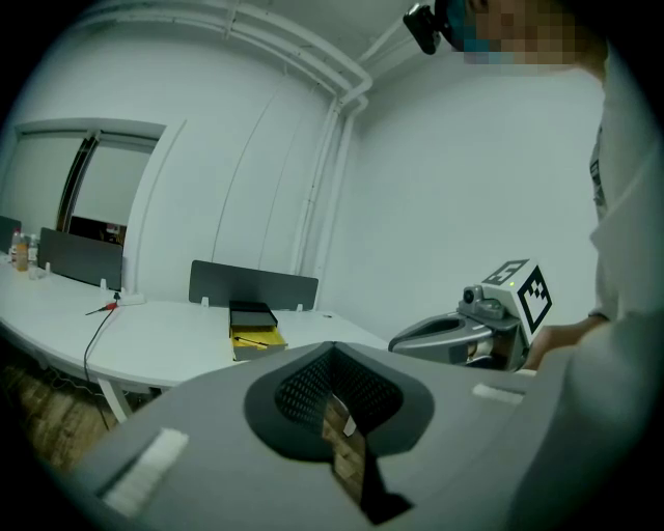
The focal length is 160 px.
Does the surface at (448, 336) lie farther from the camera than the surface at (330, 263)?

no

Is the gap between the camera and the surface at (455, 354) smaller than 8.7 centimetres?

no

Does the surface at (376, 277) lie farther from the camera than the surface at (422, 315)?

yes

Checking: how far is the surface at (389, 256) from my camera right now, in centimetres?

97.4 centimetres

In three-dimensional space, how far apart are the surface at (330, 263) and the surface at (389, 256), in centimetres?

49.9 centimetres

If I drew a straight line from the surface at (377, 255) to the surface at (448, 336), how long would it be, in centimetres?

95.8 centimetres

Work out how far the surface at (377, 255) is from the camera's viewpoint. (Unit: centimetres)

105.4 centimetres

